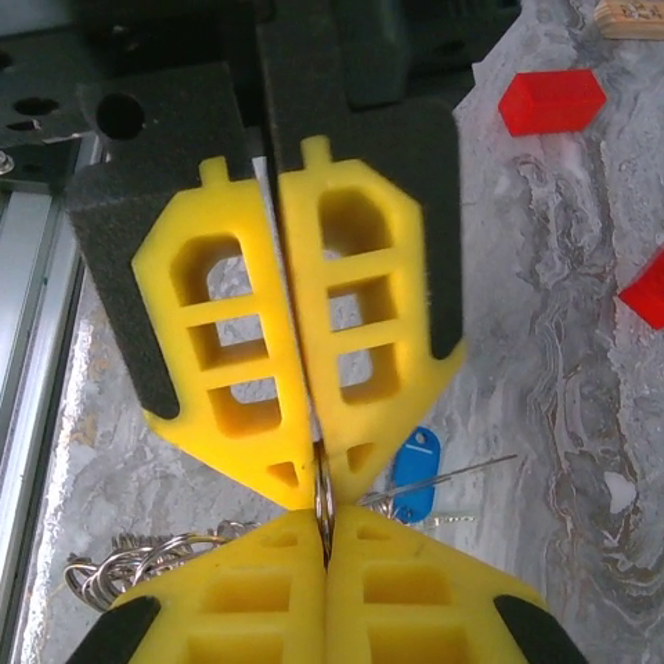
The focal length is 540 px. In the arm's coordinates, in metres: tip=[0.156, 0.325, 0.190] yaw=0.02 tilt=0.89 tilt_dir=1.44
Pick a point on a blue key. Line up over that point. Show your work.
Blue key: at (414, 471)
Spot straight below the gripper: (257, 568)
Gap right in the image ≈ 0.075 m
Gap up in the image ≈ 0.043 m
Image right, in the arm's axes = (cos(yaw), sin(yaw)) = (cos(0.02), sin(0.02)) = (1.000, 0.020)
Image up, in the arm's axes = (-sin(yaw), cos(yaw)) = (-0.020, 1.000)
Move = gap right × image right + gap up × image up = 0.075 × (1.000, 0.020) + 0.043 × (-0.020, 1.000) = (0.074, 0.044) m
New position = tip + move = (0.156, 0.325) + (0.074, 0.044) = (0.230, 0.369) m
Distance to move = √(0.074² + 0.044²) = 0.086 m
Lined up before the move (within 0.02 m)? 0.086 ≥ 0.02, so no
